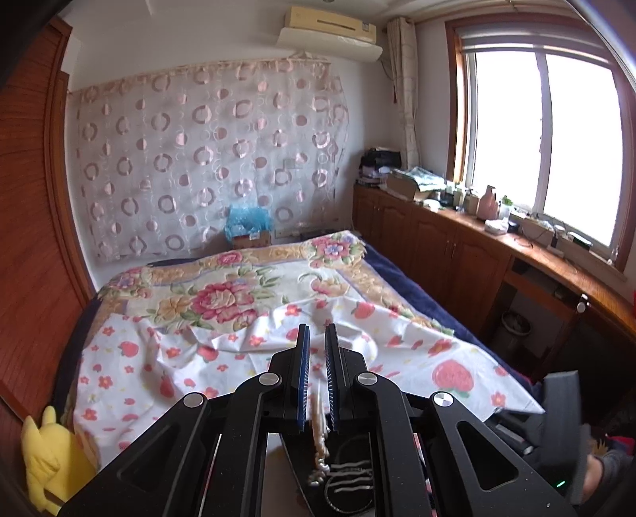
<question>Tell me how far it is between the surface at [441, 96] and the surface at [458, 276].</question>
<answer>1.45 meters</answer>
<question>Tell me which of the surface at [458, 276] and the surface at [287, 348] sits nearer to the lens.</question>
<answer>the surface at [287, 348]</answer>
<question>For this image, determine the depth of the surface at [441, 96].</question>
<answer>1.41 meters</answer>
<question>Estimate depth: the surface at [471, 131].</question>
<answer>1.42 meters</answer>
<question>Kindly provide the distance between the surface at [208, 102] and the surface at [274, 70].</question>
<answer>0.56 meters</answer>
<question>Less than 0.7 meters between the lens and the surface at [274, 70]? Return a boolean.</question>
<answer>false</answer>
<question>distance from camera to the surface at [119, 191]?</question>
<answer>1.32 meters</answer>
